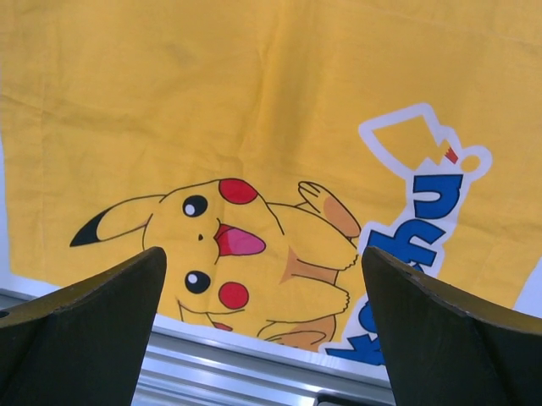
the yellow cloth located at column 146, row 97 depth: 0.309 metres
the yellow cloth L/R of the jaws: left
